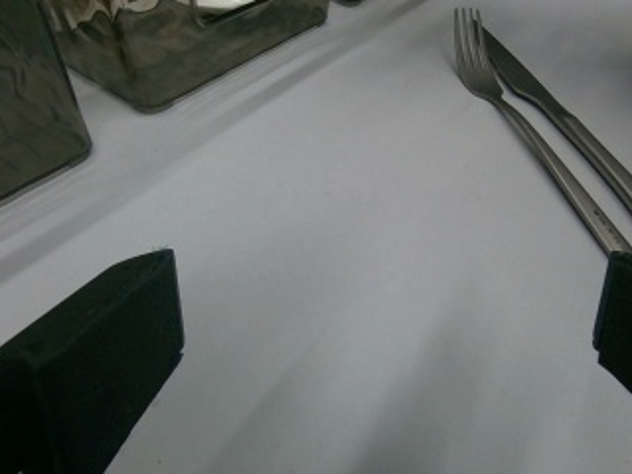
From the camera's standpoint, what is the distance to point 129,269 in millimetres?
81

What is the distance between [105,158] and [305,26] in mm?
148

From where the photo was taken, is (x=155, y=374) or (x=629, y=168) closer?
(x=155, y=374)

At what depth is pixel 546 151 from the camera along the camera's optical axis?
0.21 m

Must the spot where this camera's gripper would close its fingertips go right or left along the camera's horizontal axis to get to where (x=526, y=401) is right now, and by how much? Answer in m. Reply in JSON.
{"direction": "right", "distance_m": 0.050}

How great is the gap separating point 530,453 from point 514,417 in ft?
0.04

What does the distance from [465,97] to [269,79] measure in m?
0.11

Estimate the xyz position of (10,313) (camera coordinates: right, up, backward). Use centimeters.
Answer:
(-9.6, -2.4, -14.2)

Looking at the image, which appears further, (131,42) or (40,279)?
(131,42)

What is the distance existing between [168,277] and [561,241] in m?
0.17

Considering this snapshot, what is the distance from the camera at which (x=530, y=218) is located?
18.6 cm

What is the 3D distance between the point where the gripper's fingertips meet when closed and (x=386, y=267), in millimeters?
53

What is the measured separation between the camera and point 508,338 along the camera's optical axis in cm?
14.8

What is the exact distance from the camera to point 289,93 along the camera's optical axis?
228 mm

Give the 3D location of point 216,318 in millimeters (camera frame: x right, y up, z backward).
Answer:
(-33, -27, -145)

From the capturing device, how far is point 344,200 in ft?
0.60

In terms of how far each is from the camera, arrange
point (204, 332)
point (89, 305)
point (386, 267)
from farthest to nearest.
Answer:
point (386, 267), point (204, 332), point (89, 305)

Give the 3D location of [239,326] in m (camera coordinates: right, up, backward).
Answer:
(-0.025, -0.030, -0.144)

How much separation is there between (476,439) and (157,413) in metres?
0.10

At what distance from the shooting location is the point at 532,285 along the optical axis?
6.42 inches

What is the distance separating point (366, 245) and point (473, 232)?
0.05 meters

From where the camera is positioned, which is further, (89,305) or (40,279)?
(40,279)

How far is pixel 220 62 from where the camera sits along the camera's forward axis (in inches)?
8.74

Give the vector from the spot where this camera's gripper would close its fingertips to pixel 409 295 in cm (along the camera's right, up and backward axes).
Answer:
(1.6, -1.5, -4.5)

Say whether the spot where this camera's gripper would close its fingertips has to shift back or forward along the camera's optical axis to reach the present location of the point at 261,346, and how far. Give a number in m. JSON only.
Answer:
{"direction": "forward", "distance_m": 0.029}

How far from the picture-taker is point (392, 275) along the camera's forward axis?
0.16 m

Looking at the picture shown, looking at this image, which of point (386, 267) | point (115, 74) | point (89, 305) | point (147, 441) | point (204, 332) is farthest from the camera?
point (115, 74)
